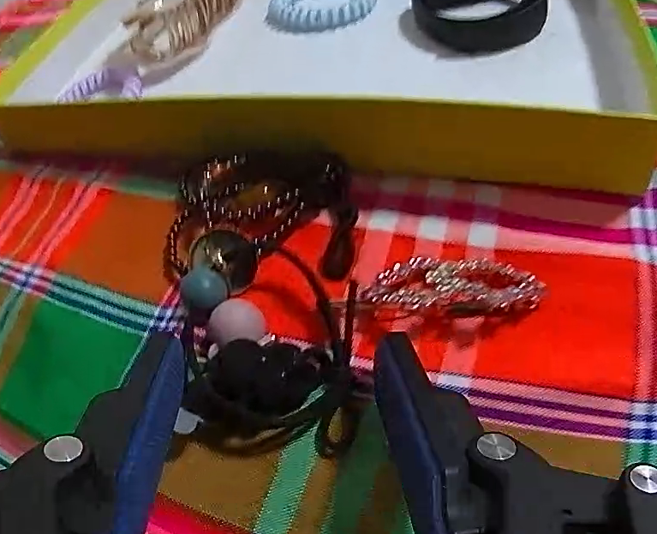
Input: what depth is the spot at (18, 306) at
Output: 16.6 cm
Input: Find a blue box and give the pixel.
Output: Blue box not found
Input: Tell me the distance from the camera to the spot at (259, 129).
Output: 16.7 cm
